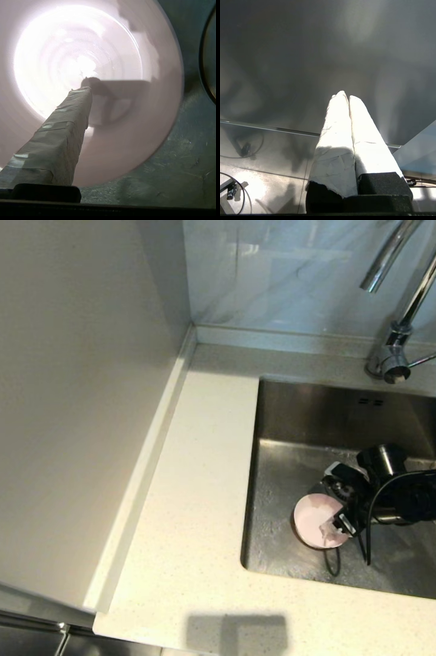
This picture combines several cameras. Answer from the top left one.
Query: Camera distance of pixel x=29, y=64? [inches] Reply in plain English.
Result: Relative to the camera, pixel x=29, y=64 sits at a depth of 6.3 inches.
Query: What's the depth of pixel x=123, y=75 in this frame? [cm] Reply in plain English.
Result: Pixel x=123, y=75 sits 15.3 centimetres from the camera.
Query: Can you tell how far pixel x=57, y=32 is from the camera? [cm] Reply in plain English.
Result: The camera sees pixel x=57, y=32 at a depth of 15.0 centimetres.
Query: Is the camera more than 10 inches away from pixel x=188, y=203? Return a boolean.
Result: false
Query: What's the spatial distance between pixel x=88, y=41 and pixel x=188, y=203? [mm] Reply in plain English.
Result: A straight line from pixel x=88, y=41 to pixel x=188, y=203 would be 180 millimetres long.
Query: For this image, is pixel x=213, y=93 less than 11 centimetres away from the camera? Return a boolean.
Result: false
